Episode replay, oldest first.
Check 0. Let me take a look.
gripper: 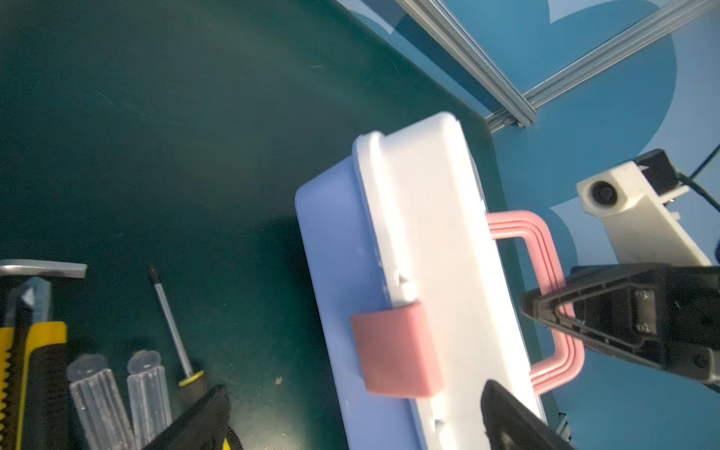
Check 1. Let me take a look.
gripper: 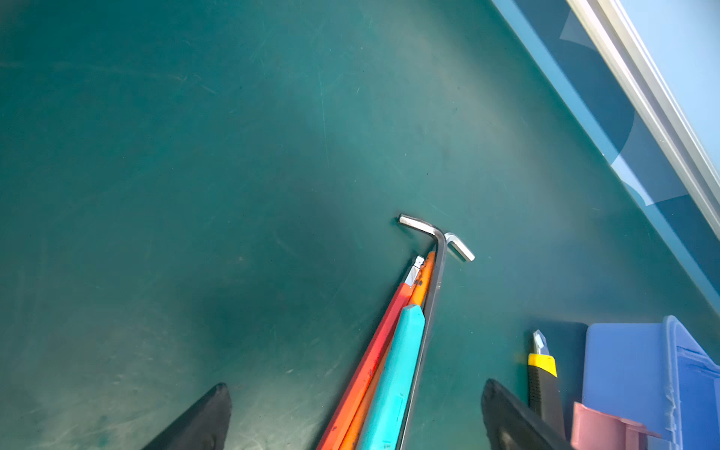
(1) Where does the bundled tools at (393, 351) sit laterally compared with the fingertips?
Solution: Right 26 millimetres.
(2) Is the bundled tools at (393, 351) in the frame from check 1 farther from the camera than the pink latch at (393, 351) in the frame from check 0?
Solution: Yes.
